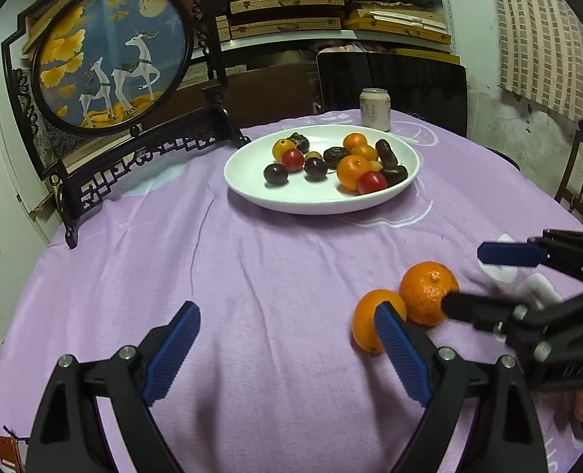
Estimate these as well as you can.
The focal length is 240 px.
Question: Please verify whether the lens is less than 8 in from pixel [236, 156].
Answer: No.

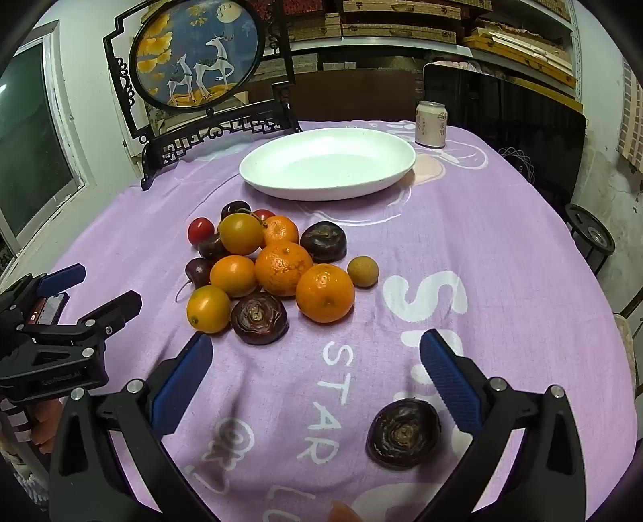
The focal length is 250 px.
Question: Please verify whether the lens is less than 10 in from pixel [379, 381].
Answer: Yes.

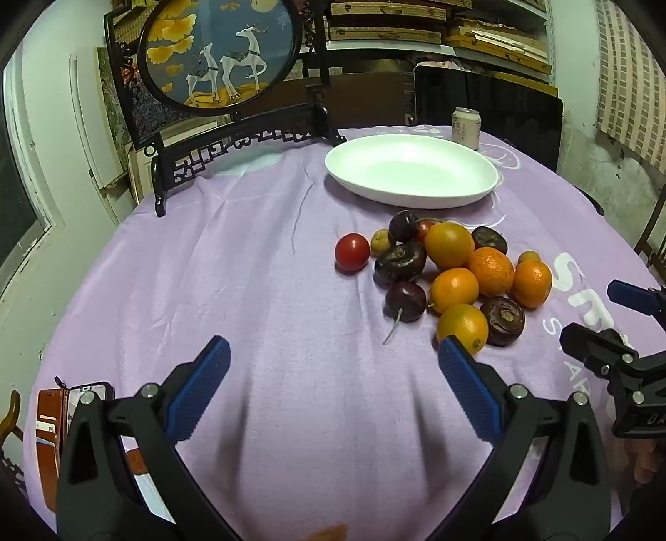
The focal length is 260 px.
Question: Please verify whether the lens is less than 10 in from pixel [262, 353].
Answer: Yes.

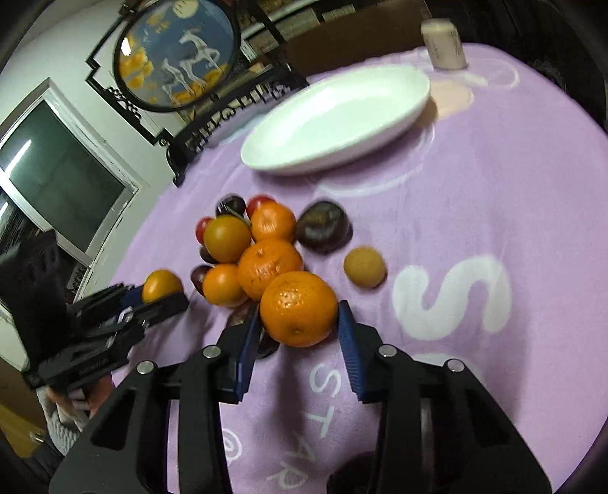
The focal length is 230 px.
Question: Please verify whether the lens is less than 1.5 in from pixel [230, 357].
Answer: No.

